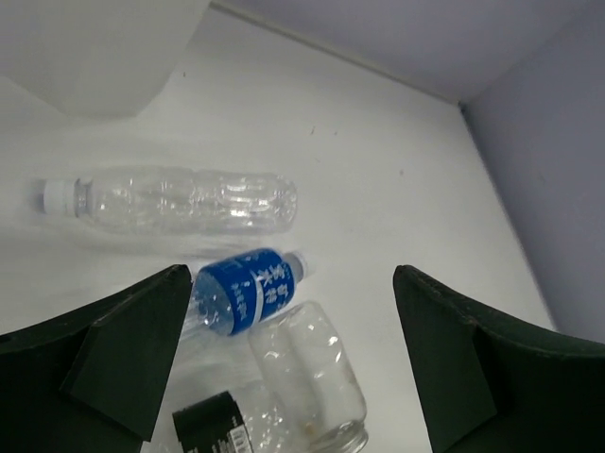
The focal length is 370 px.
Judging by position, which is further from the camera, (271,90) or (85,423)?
(271,90)

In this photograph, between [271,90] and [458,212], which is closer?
[271,90]

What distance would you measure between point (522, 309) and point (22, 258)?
2.273 feet

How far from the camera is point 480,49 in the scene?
2.486 ft

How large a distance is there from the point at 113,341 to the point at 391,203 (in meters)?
0.51

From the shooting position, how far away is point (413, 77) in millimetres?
791

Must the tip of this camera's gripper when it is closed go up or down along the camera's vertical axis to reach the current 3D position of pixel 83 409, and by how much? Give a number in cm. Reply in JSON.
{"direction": "down", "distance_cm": 2.2}

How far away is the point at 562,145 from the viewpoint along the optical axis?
0.72m

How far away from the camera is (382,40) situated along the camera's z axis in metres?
0.69

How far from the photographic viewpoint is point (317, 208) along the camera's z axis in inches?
18.53

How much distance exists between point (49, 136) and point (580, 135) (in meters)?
0.84

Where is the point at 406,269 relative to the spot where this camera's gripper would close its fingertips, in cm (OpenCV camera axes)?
(4.3, -0.2, -1.3)

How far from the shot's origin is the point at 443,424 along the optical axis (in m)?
0.10

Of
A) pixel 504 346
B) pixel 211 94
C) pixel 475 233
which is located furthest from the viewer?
pixel 475 233

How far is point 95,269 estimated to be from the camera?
30.5 cm

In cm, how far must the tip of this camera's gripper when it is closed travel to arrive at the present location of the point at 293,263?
20.8

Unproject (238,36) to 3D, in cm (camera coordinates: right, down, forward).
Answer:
(-9.8, -28.8, 54.1)

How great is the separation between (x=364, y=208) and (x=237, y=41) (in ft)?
1.00

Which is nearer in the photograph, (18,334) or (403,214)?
(18,334)

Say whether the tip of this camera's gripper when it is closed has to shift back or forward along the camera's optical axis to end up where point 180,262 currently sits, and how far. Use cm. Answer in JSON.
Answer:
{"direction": "forward", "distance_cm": 19.6}

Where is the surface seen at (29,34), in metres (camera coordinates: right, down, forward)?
(-0.210, -0.151, 0.279)

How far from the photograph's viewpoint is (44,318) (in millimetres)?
272

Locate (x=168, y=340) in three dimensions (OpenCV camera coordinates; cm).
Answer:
(-4.7, 3.7, 12.7)

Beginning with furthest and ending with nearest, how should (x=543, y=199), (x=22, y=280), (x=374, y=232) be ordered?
1. (x=543, y=199)
2. (x=374, y=232)
3. (x=22, y=280)

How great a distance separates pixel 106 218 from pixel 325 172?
285mm

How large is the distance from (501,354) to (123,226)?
330mm

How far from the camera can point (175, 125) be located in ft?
1.34
